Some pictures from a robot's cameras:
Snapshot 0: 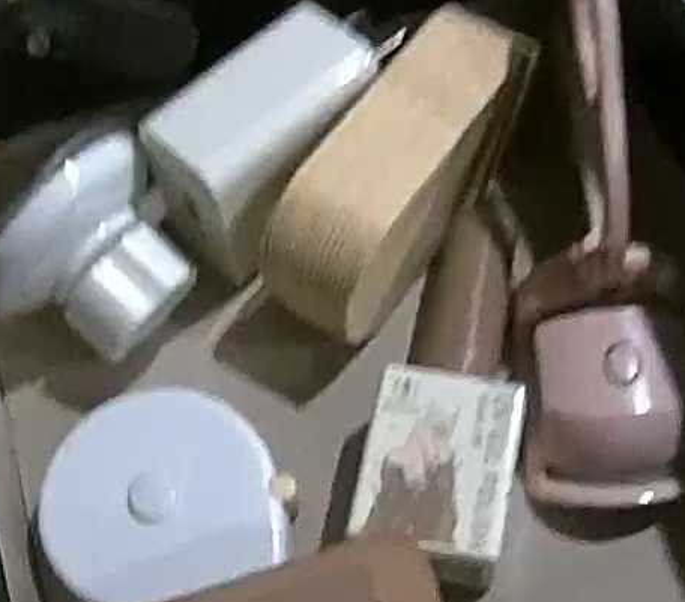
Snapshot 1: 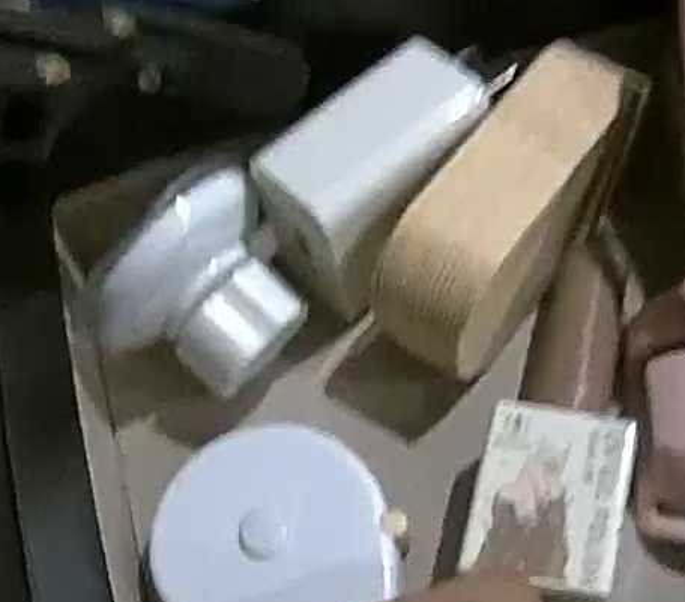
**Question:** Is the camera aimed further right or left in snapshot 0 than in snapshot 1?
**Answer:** right

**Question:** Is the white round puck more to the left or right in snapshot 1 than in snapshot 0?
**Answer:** right

